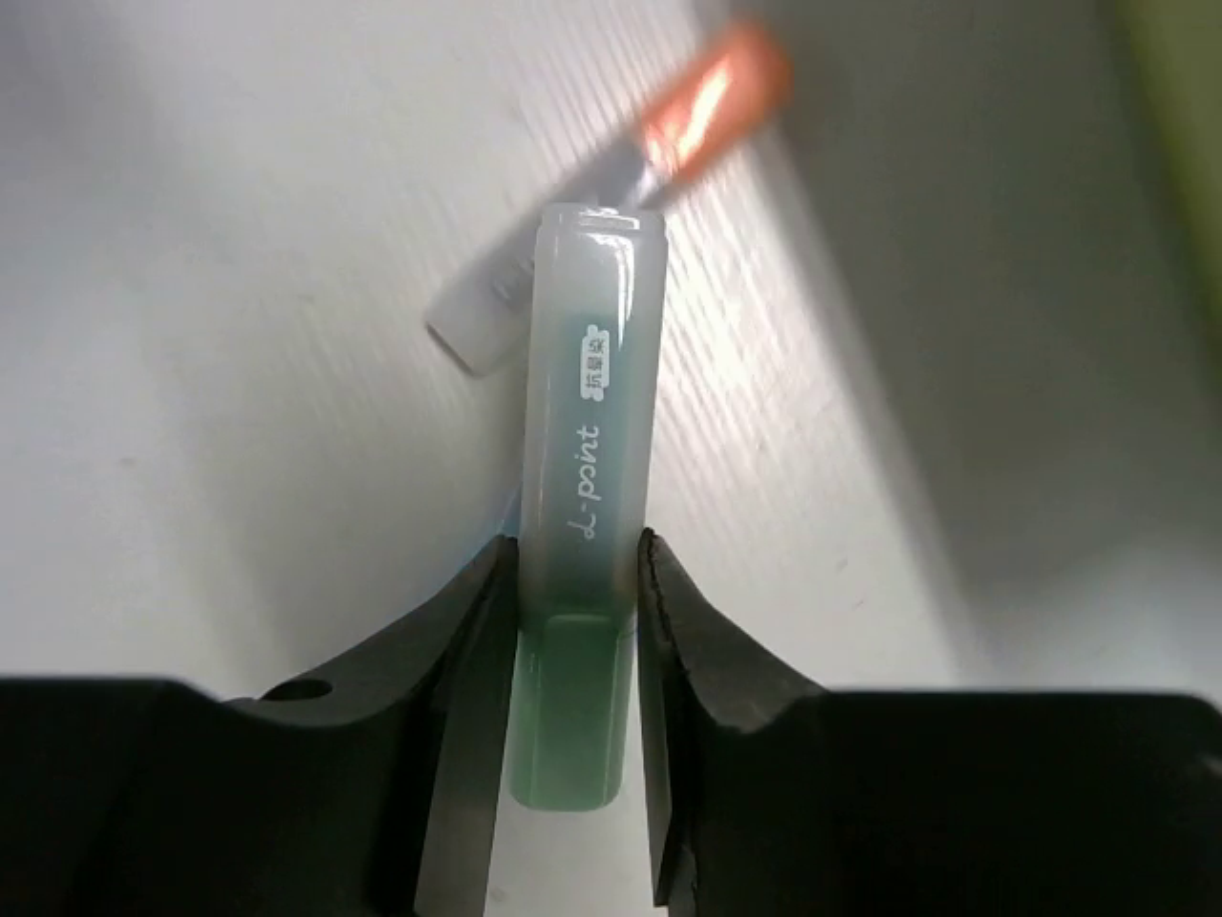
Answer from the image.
What would a ruler say the green pen at (600, 258) is, lengthwise? Reply in plain English.
I'd guess 4.3 inches.

the green pen at (600, 258), width
Reply in plain English.
Close to 0.9 inches.

